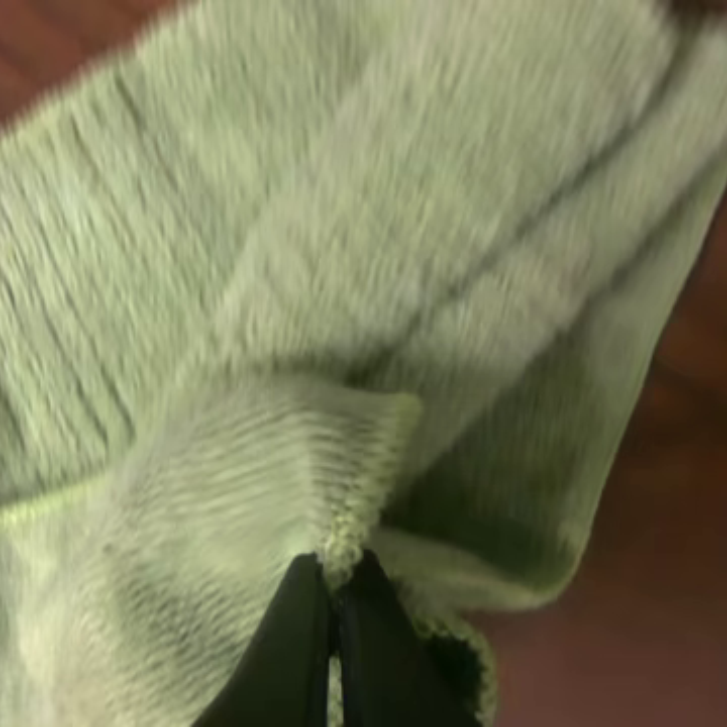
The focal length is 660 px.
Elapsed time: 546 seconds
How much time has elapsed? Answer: 546 seconds have elapsed.
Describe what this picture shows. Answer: A dark gripper is closed at the edge of a crumpled light green cloth lying on a reddish-brown surface.
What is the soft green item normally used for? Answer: Wiping or drying things
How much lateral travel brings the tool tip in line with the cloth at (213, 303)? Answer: left by 1.1 inches
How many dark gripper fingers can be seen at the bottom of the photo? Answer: Two
